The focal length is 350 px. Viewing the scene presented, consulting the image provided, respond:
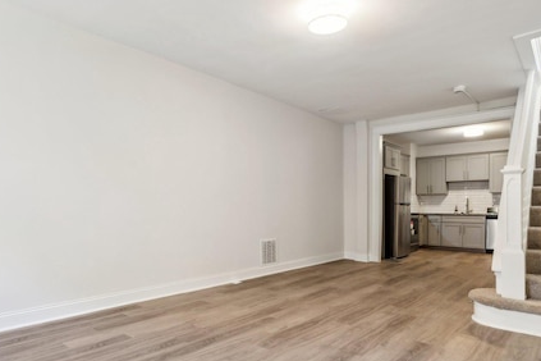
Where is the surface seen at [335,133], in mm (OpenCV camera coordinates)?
(1195, -846, 6760)

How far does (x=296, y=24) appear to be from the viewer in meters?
3.23

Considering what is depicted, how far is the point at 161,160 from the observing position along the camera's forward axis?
3.76 m

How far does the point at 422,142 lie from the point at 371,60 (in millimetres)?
5470

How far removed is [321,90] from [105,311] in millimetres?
3844

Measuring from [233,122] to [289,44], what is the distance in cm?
140

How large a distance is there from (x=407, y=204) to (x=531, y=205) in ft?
11.7

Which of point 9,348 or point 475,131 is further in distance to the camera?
point 475,131

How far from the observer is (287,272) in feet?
17.1

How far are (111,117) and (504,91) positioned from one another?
510 cm

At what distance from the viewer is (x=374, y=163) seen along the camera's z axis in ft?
21.9

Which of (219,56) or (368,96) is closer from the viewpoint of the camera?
(219,56)

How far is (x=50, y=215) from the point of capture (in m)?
2.86

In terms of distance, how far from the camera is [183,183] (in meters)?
3.96

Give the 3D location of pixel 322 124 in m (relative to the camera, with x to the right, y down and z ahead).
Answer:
(0.91, -0.97, 6.44)

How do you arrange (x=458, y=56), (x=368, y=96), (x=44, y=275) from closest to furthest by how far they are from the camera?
(x=44, y=275) → (x=458, y=56) → (x=368, y=96)

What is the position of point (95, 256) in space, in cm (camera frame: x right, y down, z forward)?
(-165, 72, 312)

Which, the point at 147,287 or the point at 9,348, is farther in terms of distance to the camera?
the point at 147,287

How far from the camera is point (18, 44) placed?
281 cm

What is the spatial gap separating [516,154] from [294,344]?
261 cm

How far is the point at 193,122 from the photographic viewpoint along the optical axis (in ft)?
13.6

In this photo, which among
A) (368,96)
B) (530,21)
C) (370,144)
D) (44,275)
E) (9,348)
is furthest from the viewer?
(370,144)

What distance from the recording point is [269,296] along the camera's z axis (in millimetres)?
3760
